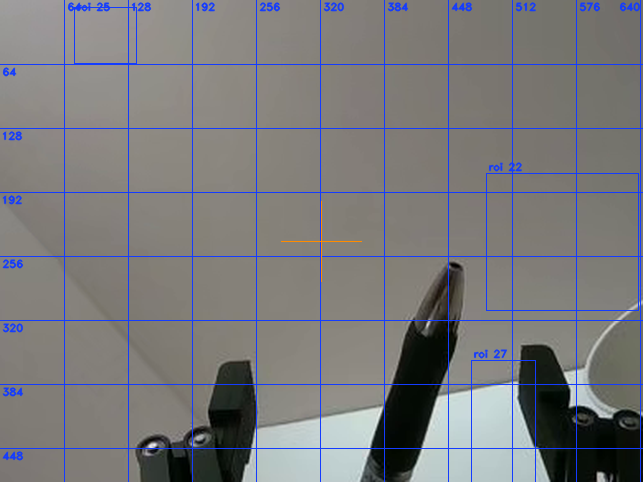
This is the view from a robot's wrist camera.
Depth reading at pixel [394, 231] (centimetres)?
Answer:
53.7 centimeters
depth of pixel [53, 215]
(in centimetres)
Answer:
84.7 centimeters
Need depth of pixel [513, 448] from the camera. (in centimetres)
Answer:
49.0 centimeters
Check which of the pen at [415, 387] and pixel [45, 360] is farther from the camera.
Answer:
Pixel [45, 360]
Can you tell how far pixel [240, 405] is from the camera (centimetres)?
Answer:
16.0 centimeters
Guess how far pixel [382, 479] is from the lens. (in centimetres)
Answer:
16.2 centimeters
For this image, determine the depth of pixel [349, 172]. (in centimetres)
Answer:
52.1 centimeters
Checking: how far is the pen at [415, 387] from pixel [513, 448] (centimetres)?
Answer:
37.7 centimeters
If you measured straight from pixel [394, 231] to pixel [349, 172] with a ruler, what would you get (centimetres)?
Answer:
6.3 centimeters
